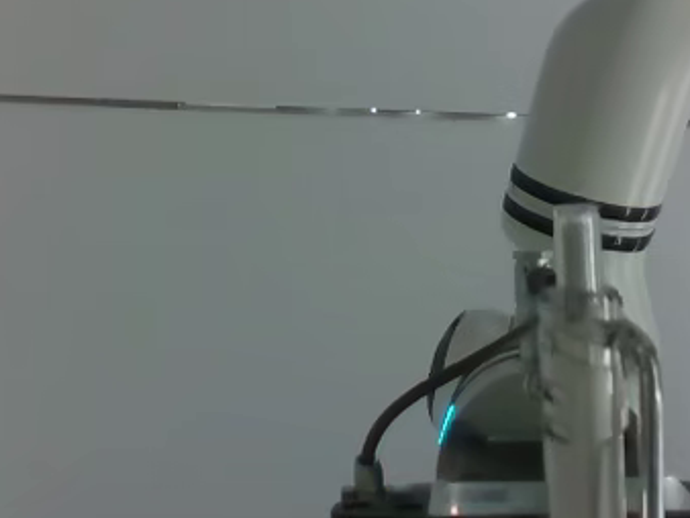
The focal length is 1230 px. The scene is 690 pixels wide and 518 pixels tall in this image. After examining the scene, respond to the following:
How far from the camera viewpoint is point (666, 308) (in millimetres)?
886

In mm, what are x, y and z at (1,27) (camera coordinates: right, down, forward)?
(-206, -139, 754)

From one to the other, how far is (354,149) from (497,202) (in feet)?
0.349

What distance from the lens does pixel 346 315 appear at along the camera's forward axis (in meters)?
0.838

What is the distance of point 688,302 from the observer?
2.912 ft

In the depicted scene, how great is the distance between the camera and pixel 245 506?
0.861m

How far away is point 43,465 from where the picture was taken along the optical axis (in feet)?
2.719

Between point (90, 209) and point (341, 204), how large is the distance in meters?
0.162

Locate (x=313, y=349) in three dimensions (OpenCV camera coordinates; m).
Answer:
(-0.022, 0.062, 0.840)

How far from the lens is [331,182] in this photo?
2.667 ft

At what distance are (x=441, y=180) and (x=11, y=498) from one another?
0.358m

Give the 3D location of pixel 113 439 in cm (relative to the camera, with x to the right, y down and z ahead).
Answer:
(-15.5, 12.1, 83.2)

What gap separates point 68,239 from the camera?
79.3cm

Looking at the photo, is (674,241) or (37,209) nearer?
(37,209)

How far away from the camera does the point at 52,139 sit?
77.6 cm

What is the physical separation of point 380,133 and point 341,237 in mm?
74

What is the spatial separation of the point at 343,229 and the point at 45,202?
7.55 inches

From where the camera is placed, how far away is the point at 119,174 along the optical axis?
2.586 feet

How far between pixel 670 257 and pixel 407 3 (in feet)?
0.870
